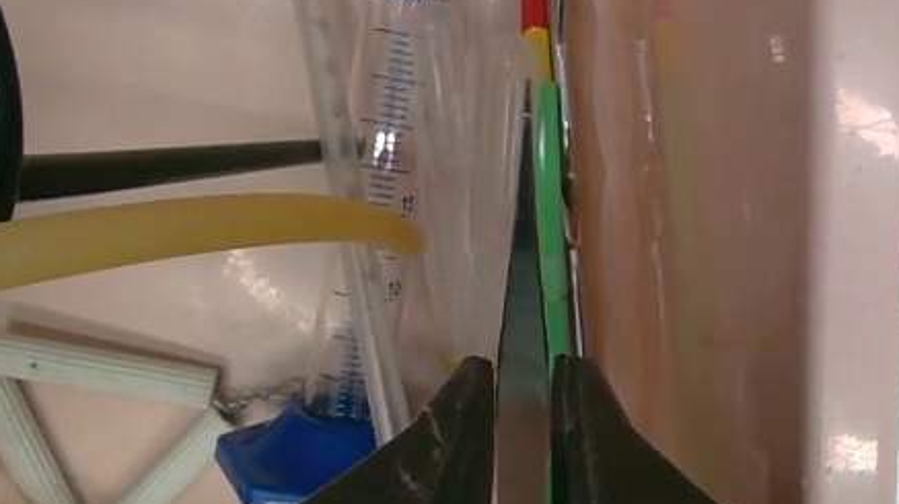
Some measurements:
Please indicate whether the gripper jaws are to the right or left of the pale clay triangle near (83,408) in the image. right
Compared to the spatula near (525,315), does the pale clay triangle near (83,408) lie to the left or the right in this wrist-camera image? left
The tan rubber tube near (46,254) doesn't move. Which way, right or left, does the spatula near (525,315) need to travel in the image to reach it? left
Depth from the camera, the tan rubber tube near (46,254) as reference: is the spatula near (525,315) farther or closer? farther
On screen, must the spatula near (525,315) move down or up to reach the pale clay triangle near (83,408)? down
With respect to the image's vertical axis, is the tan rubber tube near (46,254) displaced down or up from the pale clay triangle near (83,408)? up
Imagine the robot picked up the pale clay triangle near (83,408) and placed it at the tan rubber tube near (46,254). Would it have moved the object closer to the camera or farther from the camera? closer
